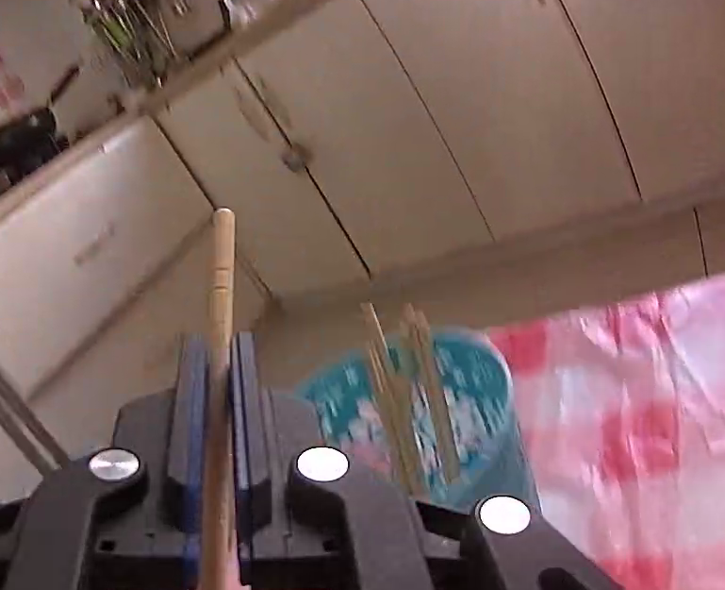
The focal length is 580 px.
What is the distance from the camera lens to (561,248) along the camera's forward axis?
1.30 metres

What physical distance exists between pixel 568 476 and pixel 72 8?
2.19m

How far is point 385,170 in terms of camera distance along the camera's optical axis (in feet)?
4.37

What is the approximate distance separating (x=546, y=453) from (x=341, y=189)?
3.638 feet

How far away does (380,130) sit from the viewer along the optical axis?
49.88 inches

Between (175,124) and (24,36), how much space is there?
896mm

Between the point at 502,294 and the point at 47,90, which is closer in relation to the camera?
the point at 502,294

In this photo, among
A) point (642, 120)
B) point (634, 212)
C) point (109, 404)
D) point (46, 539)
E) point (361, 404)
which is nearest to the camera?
point (46, 539)

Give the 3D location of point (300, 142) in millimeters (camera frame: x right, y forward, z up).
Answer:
(-145, 1361, 367)

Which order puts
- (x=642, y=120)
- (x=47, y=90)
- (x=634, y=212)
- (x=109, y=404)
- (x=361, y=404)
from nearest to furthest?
(x=361, y=404), (x=642, y=120), (x=634, y=212), (x=109, y=404), (x=47, y=90)

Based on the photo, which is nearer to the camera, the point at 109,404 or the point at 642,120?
the point at 642,120

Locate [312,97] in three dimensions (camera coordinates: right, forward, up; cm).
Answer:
(-10.5, 127.0, 44.7)

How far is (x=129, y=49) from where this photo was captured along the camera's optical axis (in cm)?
178.7

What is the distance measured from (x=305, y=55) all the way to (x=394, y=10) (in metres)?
0.24

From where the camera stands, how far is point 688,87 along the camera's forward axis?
0.94m

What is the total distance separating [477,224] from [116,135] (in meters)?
0.93

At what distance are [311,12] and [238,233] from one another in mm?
710

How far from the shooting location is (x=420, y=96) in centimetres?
117.9

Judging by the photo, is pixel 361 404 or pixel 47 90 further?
pixel 47 90

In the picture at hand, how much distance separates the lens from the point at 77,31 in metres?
1.82

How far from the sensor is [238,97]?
1331 mm

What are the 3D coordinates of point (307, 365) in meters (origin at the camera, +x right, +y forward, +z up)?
(-0.138, 1.502, -0.184)

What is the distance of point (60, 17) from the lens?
5.877 ft
